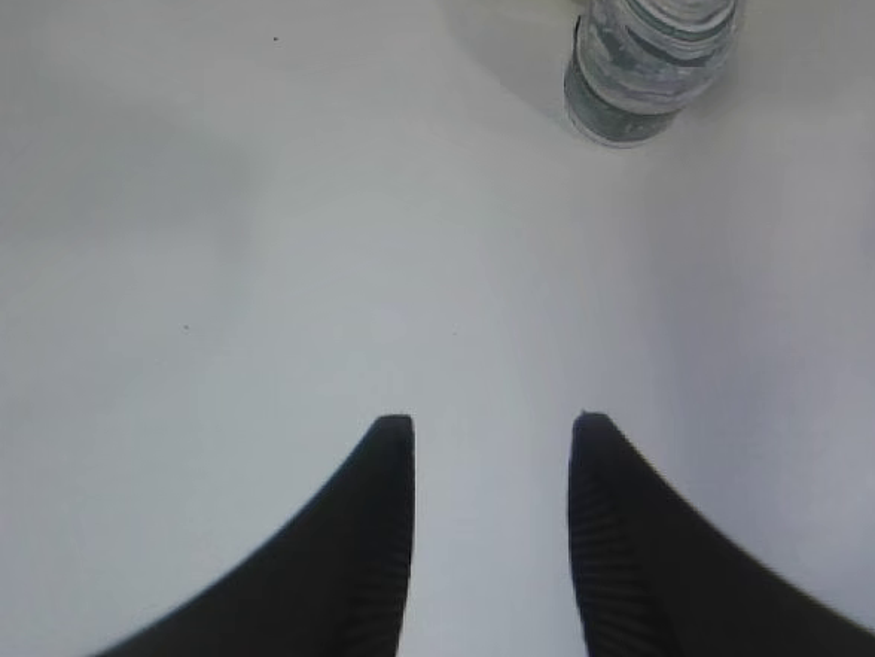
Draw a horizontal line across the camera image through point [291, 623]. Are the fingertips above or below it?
Above.
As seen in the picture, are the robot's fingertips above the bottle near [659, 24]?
No.
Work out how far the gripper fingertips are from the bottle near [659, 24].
18.6cm.
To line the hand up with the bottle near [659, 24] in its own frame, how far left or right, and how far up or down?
Right 5.8cm / up 6.6cm.
